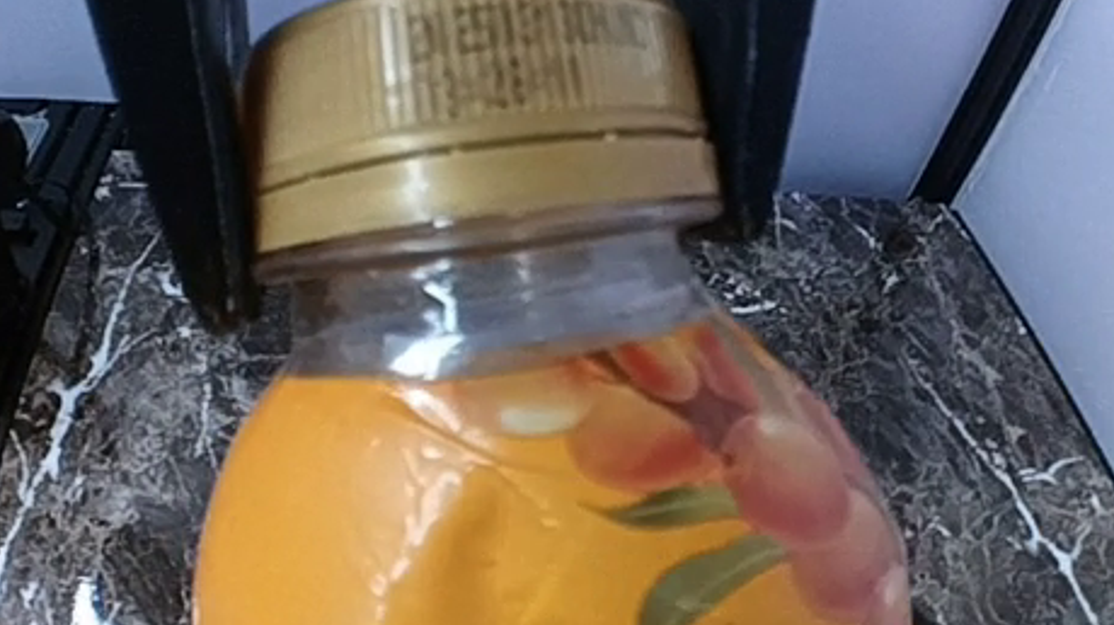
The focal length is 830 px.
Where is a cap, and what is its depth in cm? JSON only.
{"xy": [480, 93], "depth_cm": 5.2}
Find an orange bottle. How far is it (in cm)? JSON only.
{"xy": [550, 551], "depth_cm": 4.7}
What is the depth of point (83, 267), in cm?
44.8
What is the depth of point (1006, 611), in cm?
41.1
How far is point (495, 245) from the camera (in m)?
0.053
